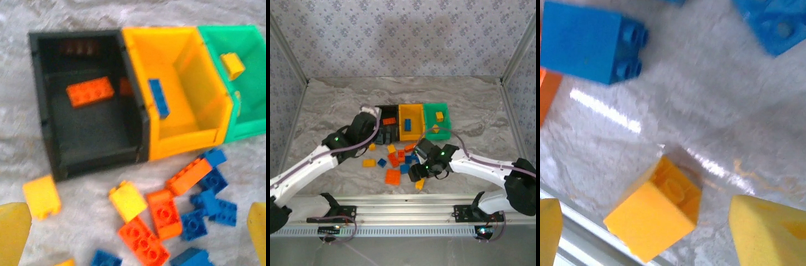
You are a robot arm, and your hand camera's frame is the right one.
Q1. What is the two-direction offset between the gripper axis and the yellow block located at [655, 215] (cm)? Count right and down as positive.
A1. [0.5, 2.2]

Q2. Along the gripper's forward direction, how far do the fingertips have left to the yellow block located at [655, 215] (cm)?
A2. 1.6

